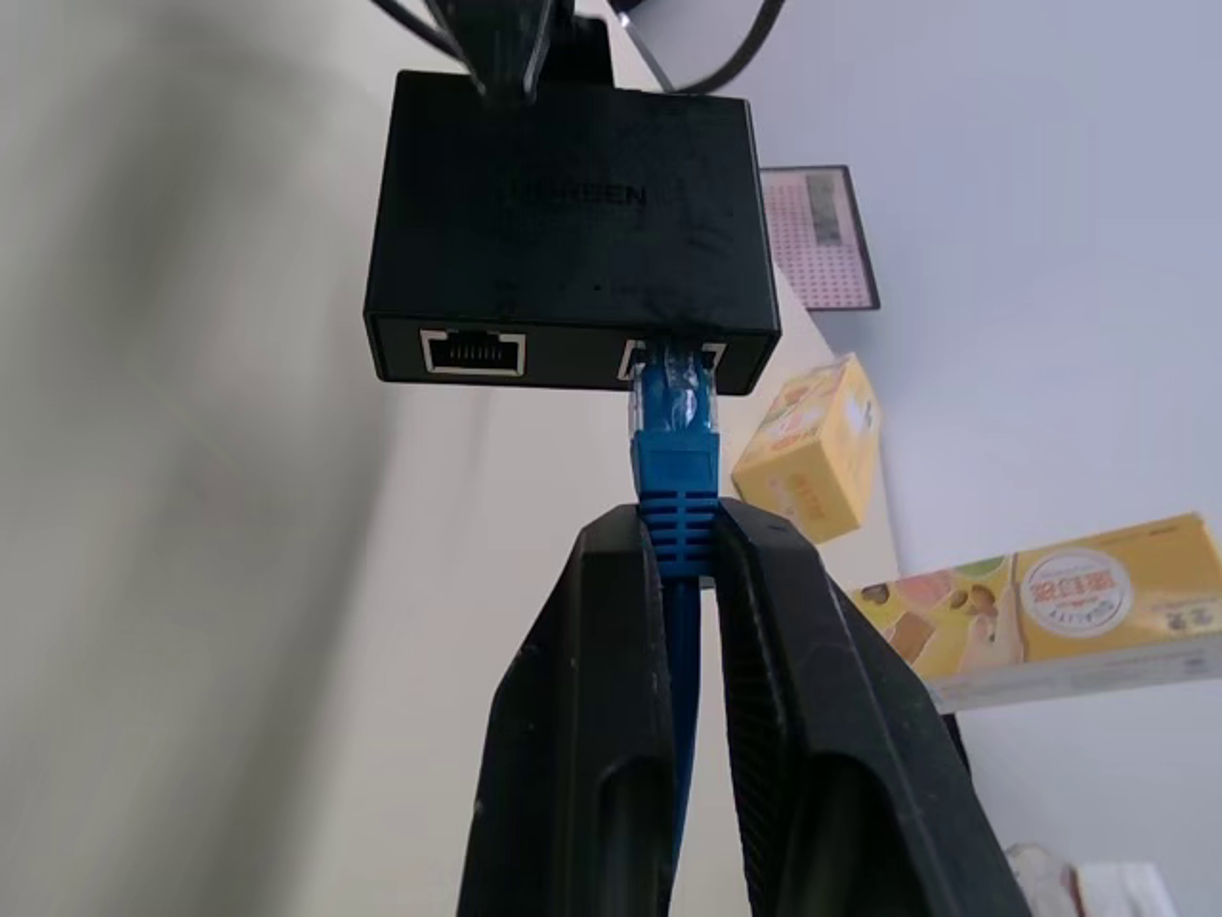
- Estimate depth: the small black box. [mm]
- 122mm
- Would a 30mm slot accommodate the small black box widthwise? Return a boolean.
- False
